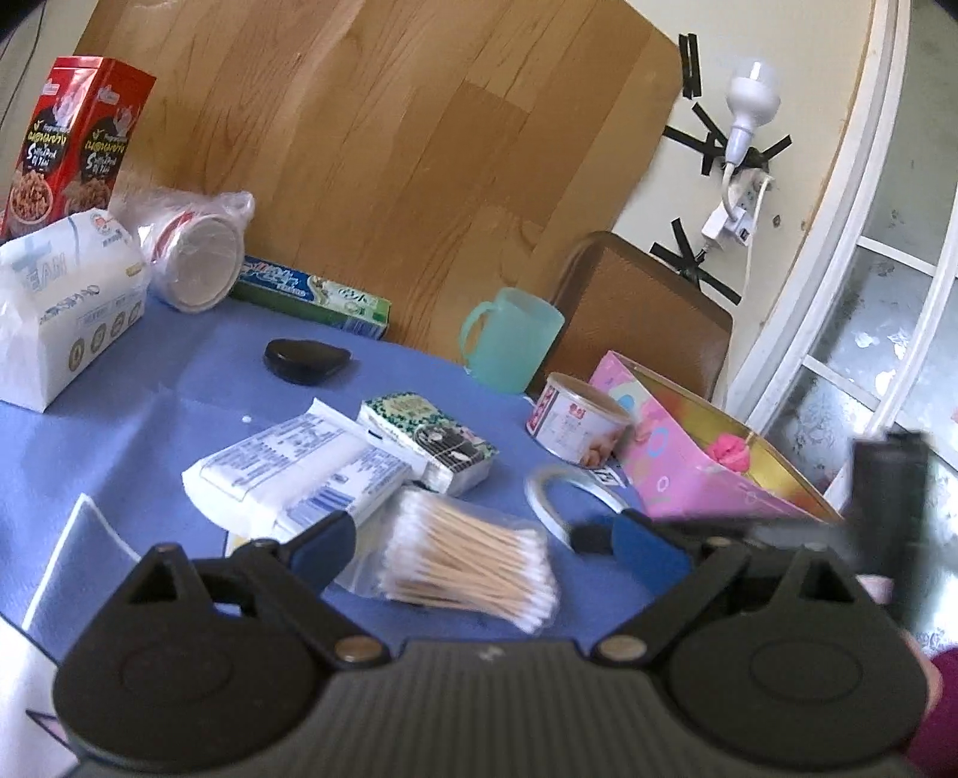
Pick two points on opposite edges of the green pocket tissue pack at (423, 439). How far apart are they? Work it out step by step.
Actual size ≈ 8.0 cm
Opposite edges: (367, 399), (481, 480)
Size in pixels = √((481 − 367)² + (480 − 399)²) = 140 px
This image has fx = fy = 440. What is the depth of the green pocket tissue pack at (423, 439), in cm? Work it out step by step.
Depth = focal length × actual size / size in pixels = 440 × 8.0 / 140 = 25.1 cm
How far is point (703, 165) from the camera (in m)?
0.520
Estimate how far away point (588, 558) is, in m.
0.240
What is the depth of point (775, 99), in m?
0.376
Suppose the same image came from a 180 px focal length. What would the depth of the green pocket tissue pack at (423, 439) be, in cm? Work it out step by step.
Depth = focal length × actual size / size in pixels = 180 × 8.0 / 140 = 10.3 cm
